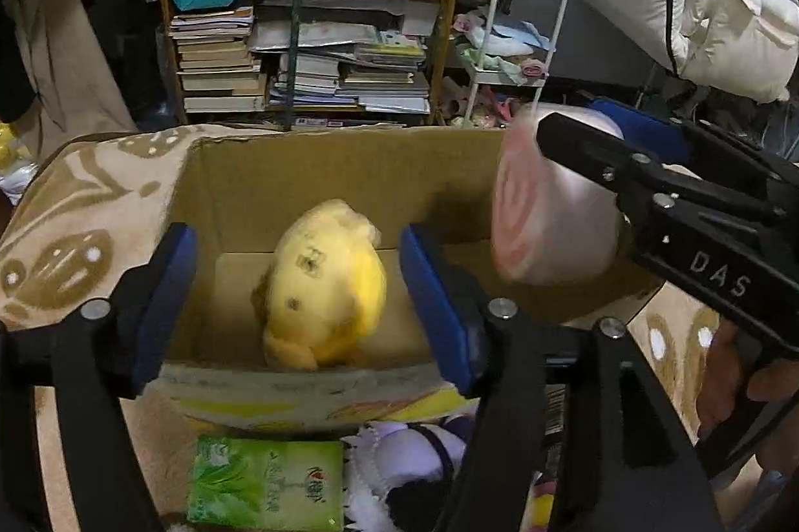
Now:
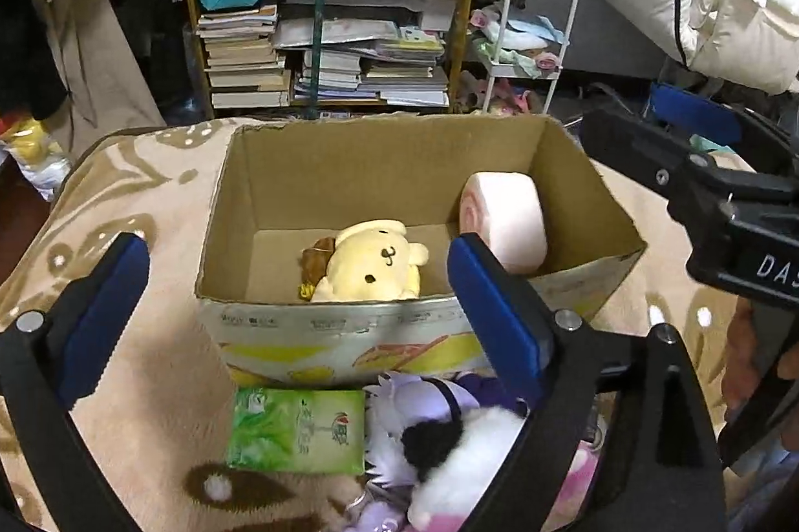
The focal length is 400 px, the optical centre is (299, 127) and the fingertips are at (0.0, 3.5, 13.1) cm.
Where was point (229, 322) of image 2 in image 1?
[177, 382]
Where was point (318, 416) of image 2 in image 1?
[289, 471]
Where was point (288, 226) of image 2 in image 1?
[255, 249]
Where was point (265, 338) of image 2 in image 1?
[221, 394]
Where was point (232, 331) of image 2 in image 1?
[183, 388]
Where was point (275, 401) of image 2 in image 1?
[240, 452]
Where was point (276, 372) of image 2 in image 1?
[238, 423]
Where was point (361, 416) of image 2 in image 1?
[338, 470]
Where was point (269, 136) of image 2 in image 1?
[231, 149]
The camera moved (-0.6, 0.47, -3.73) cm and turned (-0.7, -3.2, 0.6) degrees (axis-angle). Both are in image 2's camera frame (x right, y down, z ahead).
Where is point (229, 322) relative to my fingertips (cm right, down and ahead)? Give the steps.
Match in image 1: (177, 382)
Lens distortion: too large to triangulate
Depth ≈ 16.5 cm
Right of the camera ≈ -3.2 cm
Down from the camera ≈ 8.9 cm
Offset = (right, down, depth) - fingertips = (-3.2, 8.9, 16.5) - (0.0, 3.5, 13.1) = (-3.2, 5.4, 3.4) cm
Would the fingertips close on that exact spot? no
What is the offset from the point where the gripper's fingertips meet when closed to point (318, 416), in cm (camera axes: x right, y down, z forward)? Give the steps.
Match in image 1: (289, 471)
Lens distortion: too large to triangulate
Depth ≈ 17.7 cm
Right of the camera ≈ 1.1 cm
Down from the camera ≈ 15.9 cm
Offset = (right, down, depth) - fingertips = (1.1, 15.9, 17.7) - (0.0, 3.5, 13.1) = (1.1, 12.4, 4.6) cm
Would the fingertips close on that exact spot? no
